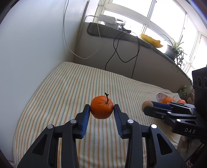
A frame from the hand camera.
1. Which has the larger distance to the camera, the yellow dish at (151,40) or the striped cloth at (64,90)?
The yellow dish.
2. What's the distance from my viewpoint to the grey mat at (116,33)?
Around 37.6 cm.
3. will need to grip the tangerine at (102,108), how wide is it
Around 3.5 cm.
